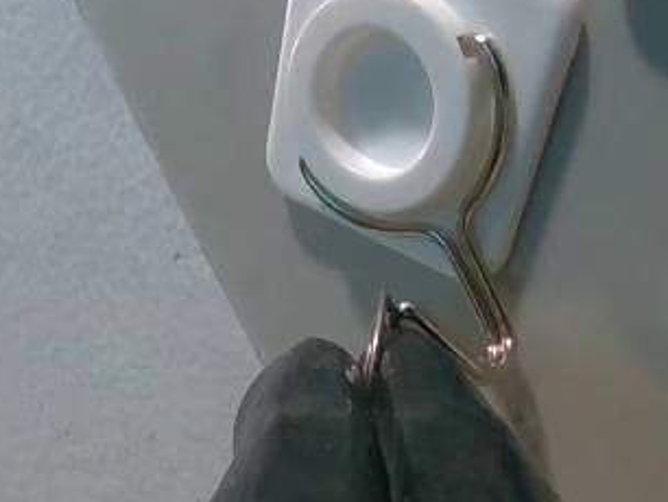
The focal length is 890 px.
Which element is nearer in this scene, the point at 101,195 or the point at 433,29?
the point at 433,29

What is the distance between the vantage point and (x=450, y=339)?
0.118m

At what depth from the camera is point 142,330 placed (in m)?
0.171

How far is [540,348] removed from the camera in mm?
109

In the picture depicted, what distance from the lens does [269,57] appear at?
12.5 centimetres

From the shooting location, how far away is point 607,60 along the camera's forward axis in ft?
0.316

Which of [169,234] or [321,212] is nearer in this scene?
[321,212]

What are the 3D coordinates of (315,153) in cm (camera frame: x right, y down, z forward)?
(-0.3, -1.3, 12.1)

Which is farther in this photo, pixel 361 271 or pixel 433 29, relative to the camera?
pixel 361 271

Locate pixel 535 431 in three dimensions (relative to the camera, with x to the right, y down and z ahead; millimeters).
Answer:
(26, 23, 113)

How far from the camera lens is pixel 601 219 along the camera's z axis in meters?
0.101

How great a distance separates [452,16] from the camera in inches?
3.94

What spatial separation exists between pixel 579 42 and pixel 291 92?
3.8 centimetres

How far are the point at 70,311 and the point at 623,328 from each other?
12.3cm

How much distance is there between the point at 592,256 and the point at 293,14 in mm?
48

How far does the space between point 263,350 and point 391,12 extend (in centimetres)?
6.5

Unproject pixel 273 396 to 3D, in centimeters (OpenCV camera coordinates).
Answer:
(-0.6, 1.4, 8.5)

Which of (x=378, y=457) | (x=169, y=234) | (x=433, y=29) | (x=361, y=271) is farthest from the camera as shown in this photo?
(x=169, y=234)

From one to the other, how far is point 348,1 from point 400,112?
0.014 meters

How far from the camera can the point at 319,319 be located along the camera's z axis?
0.440 feet

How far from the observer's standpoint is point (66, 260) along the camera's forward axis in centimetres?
18.3

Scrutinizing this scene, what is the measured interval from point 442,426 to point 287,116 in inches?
2.36

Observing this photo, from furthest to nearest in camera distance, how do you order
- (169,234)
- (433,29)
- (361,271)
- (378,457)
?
(169,234), (361,271), (433,29), (378,457)
